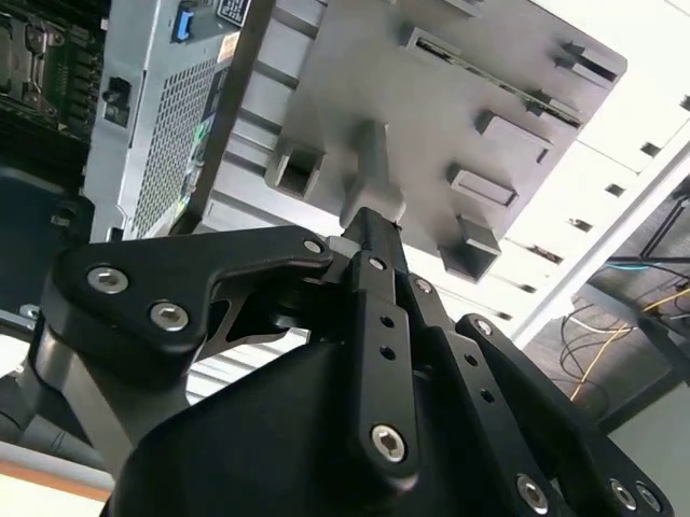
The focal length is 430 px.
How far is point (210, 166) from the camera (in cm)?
34.8
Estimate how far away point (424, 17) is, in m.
0.297
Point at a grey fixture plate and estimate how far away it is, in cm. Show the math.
Pixel: (360, 74)
Opposite edges: (309, 57), (558, 159)
Size in pixels = sqrt((558 - 309)^2 + (159 - 57)^2) = 269 px
Physical size ≈ 21.4 cm
Distance from the camera = focal length * physical size / size in pixels = 430 * 21.4 / 269 = 34.2 cm
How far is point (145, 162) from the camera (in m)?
0.217
